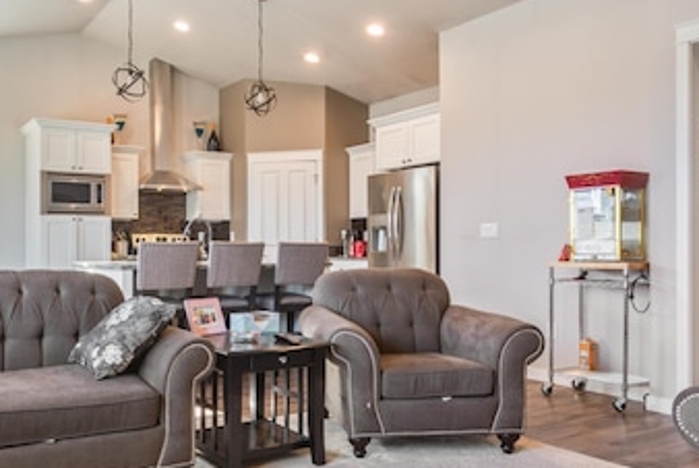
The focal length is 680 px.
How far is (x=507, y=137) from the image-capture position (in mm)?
5797

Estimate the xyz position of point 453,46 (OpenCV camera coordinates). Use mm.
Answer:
(859, -1617, 6244)

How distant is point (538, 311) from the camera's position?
5619mm

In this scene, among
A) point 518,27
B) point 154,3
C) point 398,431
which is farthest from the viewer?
point 154,3

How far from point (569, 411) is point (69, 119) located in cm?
602

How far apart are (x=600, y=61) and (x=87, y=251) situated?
515 centimetres

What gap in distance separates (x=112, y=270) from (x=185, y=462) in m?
2.98

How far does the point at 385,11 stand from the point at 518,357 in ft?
12.0

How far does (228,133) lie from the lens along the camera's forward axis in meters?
8.73

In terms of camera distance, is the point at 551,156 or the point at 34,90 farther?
the point at 34,90

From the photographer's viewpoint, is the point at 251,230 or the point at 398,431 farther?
the point at 251,230

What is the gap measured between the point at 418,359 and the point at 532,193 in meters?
2.44

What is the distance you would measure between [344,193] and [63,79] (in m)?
3.60

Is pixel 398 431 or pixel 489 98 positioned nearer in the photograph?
pixel 398 431

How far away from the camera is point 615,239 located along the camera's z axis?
4.81 metres

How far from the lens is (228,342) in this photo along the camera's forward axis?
10.5ft

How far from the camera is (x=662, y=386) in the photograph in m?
4.81

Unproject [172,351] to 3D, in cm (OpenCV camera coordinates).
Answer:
(-74, 49, 276)

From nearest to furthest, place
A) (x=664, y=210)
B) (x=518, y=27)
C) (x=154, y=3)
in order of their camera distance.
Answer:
(x=664, y=210) < (x=518, y=27) < (x=154, y=3)

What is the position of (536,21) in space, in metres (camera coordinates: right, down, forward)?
(1.37, -1.61, 5.60)

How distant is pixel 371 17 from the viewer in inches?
249

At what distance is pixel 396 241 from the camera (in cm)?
680

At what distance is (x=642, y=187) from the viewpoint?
488 centimetres
